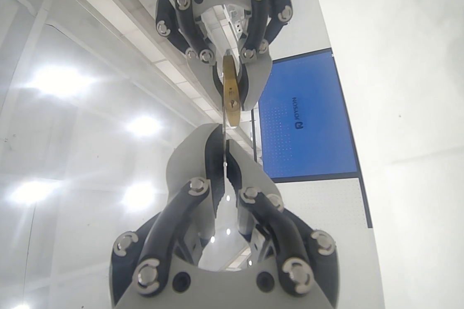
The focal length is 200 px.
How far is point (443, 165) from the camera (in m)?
0.183
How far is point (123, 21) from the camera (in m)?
4.302
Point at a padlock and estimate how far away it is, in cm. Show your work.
Pixel: (230, 96)
Endpoints: (225, 55), (235, 127)
Size in pixels = √((235 − 225)² + (127 − 55)²) = 73 px
Actual size ≈ 5.4 cm
Depth = focal length × actual size / size in pixels = 200 × 5.4 / 73 = 14.8 cm
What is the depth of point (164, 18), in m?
0.125
